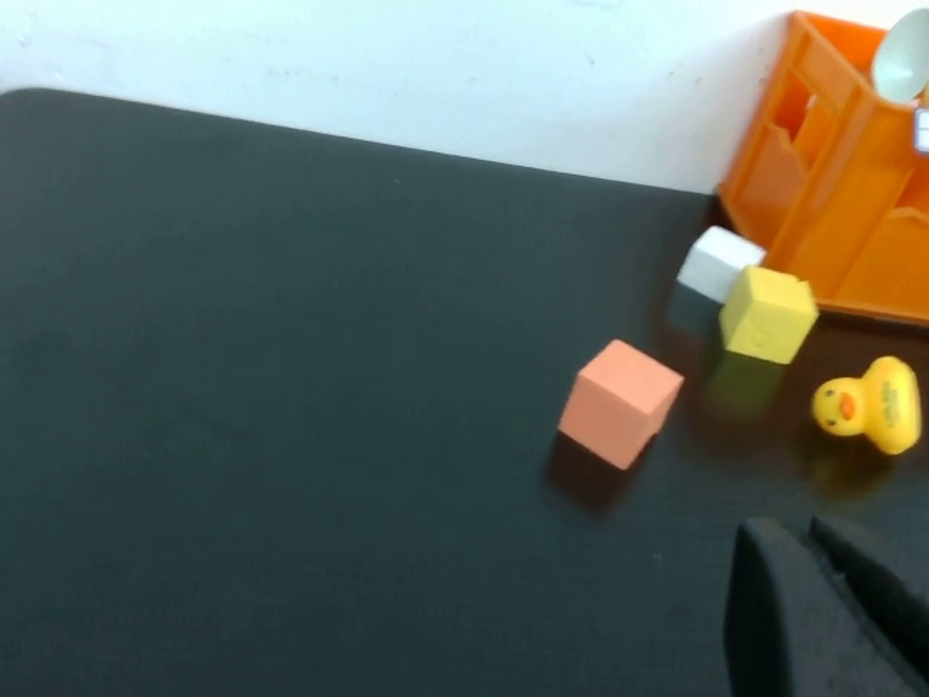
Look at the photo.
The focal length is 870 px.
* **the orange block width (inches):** 1.9
